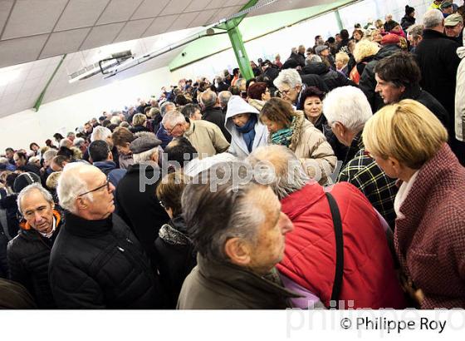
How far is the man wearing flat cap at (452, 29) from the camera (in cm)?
359.6
